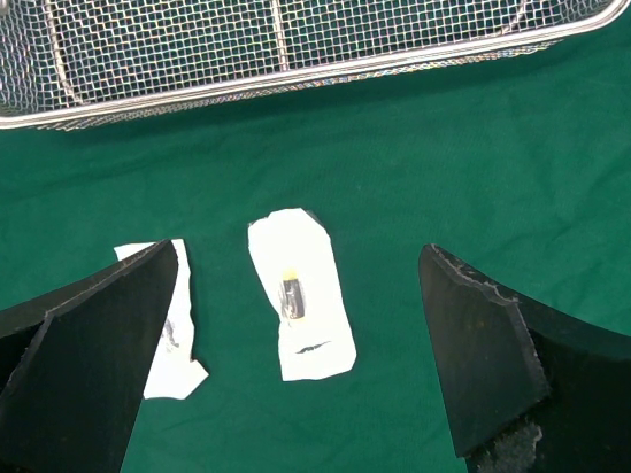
L/R of the green cloth at (x=536, y=163) w.r.t. gripper ... right
forward reach from fingertips to the green cloth at (x=536, y=163) ... 4.8 in
